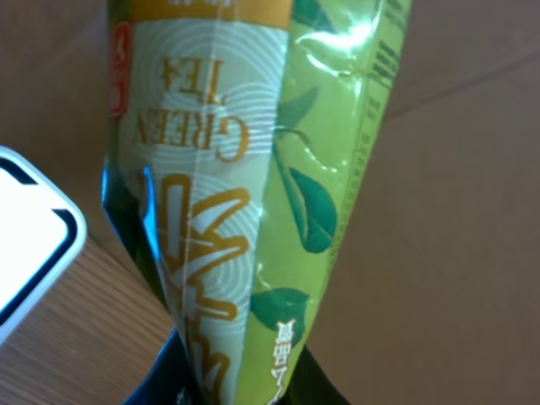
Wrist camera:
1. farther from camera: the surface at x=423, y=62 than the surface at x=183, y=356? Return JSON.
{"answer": true}
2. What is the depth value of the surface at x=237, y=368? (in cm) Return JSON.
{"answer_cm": 6.2}
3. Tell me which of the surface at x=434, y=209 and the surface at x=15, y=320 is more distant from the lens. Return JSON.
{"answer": "surface at x=434, y=209"}
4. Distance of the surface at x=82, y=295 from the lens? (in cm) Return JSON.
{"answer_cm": 30.3}
